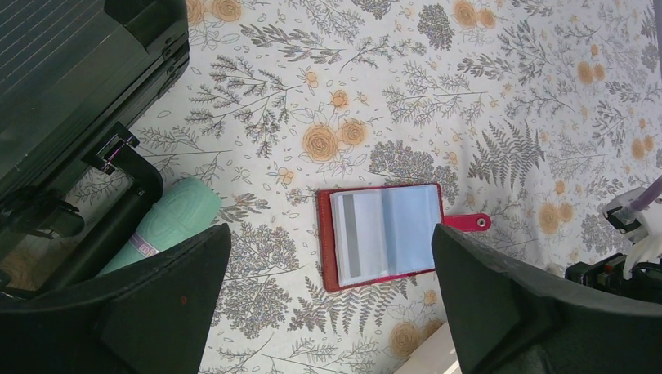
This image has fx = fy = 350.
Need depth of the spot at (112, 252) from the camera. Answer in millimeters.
approx. 270 millimeters
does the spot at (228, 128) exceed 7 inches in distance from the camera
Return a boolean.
true
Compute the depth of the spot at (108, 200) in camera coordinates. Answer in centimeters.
approx. 29.2 centimeters
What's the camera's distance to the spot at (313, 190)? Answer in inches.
approx. 14.3 inches
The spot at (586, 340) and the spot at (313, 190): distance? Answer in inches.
approx. 12.3 inches
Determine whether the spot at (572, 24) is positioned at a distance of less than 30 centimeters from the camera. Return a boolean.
false
